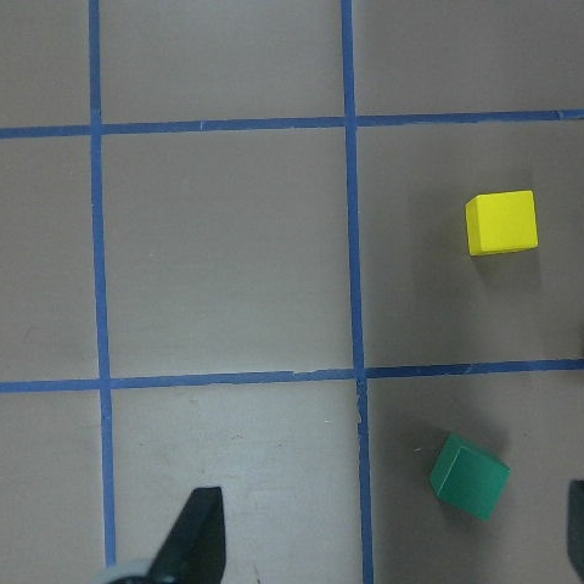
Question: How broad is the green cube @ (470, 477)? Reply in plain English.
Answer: 5.9 cm, roughly.

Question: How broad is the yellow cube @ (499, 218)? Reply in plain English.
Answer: 5.8 cm, roughly.

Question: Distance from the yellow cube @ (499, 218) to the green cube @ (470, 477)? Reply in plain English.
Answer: roughly 22.4 cm

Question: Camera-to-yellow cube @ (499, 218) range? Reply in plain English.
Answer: 48.5 cm from the camera.

